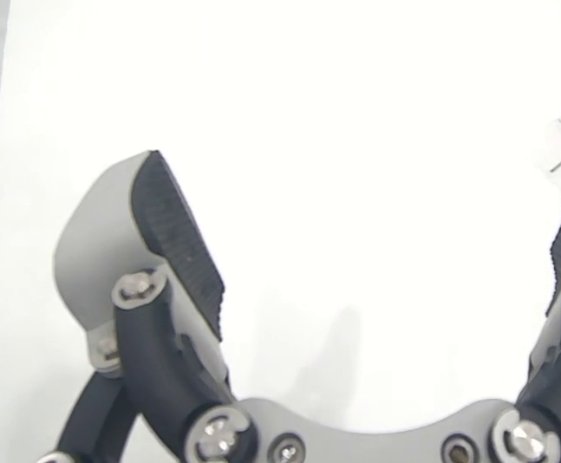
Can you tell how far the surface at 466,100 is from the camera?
374 millimeters
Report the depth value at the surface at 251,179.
291 millimeters
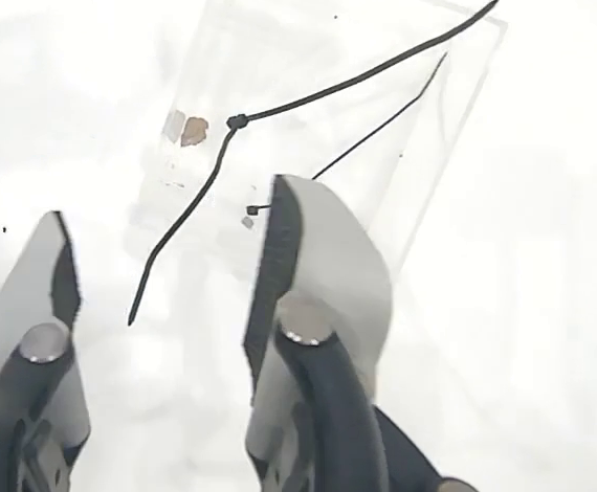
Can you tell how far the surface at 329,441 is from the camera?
75 millimeters
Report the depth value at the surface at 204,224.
217 millimeters
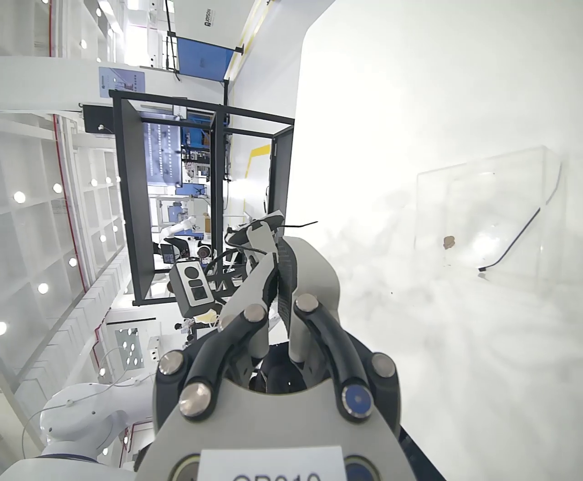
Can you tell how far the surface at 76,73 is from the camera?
2758 millimeters
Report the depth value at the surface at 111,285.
4390 millimeters
